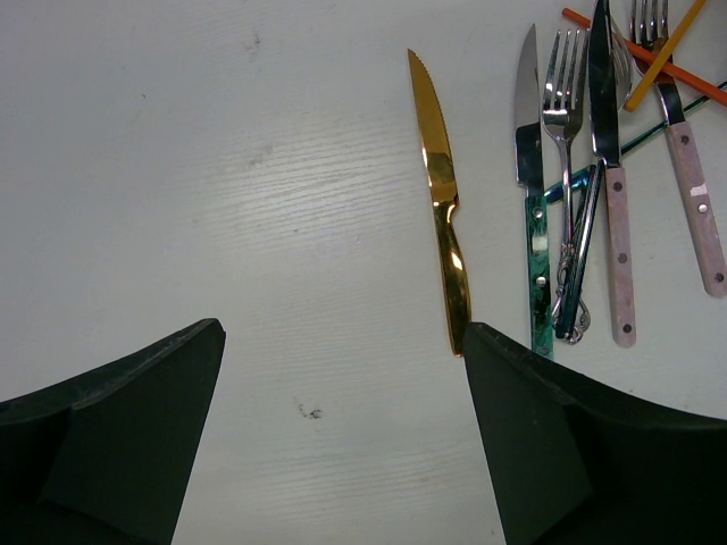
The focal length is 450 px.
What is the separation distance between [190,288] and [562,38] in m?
0.316

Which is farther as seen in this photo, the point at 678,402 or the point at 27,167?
the point at 27,167

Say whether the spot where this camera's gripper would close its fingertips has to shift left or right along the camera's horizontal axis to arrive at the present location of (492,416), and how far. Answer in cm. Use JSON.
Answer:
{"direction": "right", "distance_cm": 4.2}

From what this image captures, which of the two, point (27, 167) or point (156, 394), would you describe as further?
point (27, 167)

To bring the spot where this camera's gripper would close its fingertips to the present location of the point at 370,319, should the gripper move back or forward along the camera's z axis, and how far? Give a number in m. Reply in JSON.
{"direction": "forward", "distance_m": 0.159}

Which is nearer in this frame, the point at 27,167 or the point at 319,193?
the point at 319,193

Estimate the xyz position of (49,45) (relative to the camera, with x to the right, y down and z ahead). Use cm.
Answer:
(-24.2, -18.2, 34.2)

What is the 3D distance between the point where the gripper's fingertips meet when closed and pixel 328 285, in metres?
0.164

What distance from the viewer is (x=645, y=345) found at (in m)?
0.289

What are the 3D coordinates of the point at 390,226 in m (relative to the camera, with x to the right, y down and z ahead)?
(0.022, -0.037, 0.309)

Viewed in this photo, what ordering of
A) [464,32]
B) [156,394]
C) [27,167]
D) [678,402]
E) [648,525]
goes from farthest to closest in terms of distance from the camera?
[27,167] > [464,32] > [678,402] > [156,394] > [648,525]

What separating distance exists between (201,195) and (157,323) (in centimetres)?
9.9

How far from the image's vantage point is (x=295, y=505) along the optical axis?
1.012 feet

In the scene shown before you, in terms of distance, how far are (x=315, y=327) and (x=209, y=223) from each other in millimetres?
109

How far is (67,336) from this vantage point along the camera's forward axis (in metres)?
0.332

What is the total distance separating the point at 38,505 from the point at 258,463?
26.5cm

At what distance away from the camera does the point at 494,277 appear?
0.301m

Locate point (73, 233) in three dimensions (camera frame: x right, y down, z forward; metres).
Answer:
(-0.218, -0.035, 0.334)

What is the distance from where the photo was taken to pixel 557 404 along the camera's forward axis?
8.1 cm

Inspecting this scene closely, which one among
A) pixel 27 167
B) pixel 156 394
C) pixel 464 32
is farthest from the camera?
pixel 27 167

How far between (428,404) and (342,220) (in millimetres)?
140

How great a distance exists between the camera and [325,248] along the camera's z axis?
31.4cm

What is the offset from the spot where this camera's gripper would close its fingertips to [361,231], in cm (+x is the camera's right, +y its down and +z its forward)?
(0.7, -5.1, 16.2)

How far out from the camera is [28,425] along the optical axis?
64 millimetres

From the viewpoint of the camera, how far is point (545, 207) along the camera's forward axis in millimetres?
294

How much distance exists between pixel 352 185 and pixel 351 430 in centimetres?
17.1

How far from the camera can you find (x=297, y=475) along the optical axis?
30.9cm
